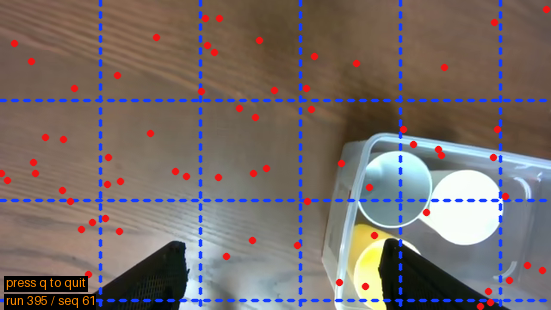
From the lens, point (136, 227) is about 34 cm away.
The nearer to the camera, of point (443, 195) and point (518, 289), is point (443, 195).
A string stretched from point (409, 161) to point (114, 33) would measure 36 cm.
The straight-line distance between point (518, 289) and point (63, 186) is 63 cm.
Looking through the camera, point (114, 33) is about 32 cm away.
